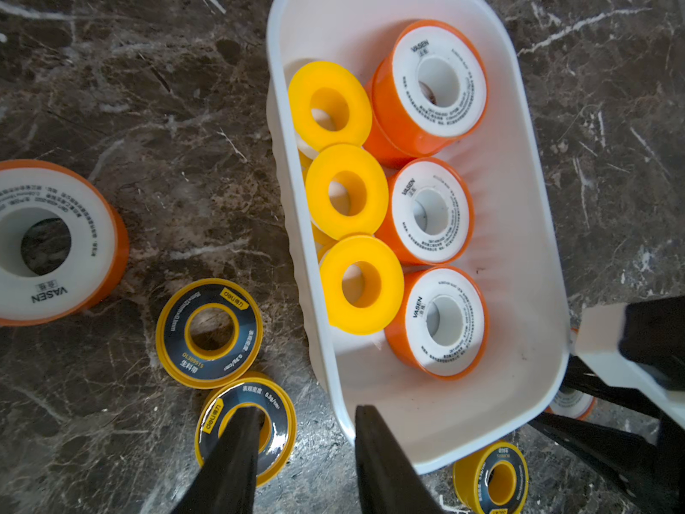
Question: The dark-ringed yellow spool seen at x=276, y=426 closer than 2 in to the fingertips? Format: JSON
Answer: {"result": false}

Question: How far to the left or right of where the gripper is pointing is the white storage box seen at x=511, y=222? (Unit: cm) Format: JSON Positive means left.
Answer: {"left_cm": -14}

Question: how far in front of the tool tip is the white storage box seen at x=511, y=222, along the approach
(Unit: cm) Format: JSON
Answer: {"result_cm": 12}

